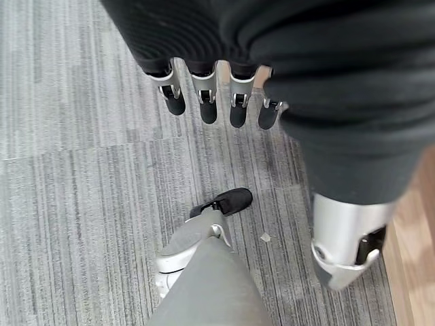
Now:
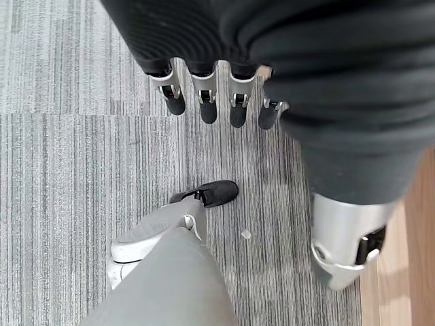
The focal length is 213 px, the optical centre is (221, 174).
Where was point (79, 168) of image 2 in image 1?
[106, 194]
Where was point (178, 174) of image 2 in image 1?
[194, 189]
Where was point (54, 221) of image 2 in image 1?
[89, 245]
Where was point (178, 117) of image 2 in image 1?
[188, 136]
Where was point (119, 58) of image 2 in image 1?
[130, 91]
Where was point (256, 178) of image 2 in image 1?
[268, 182]
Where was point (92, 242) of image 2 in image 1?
[124, 261]
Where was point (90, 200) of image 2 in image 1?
[118, 223]
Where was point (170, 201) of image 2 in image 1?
[191, 214]
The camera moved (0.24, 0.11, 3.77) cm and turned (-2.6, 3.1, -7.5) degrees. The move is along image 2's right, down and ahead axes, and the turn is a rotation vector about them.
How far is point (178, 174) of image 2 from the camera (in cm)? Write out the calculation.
Same point in image 1: (194, 189)
Lens distortion: small
With the camera's turn undone = (194, 189) rotated by (2.6, -3.1, 7.5) degrees = (181, 175)
Disparity in x = 181 - 178 = 3 px, too small to triangulate
Estimated depth ~ 57.7 cm
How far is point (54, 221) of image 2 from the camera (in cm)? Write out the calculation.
Same point in image 1: (89, 245)
Lens distortion: small
With the camera's turn undone = (89, 245) rotated by (2.6, -3.1, 7.5) degrees = (66, 218)
Disparity in x = 66 - 54 = 12 px
Pixels from centre = 66 - 221 = -155 px
Depth = (focal length * move right - pixels from centre * move ahead) / disparity = (213 * 0.24 - (-155) * 3.77) / 12 = (51.12 - (-584.35)) / 12 = 635.47 / 12 = 53.0 cm
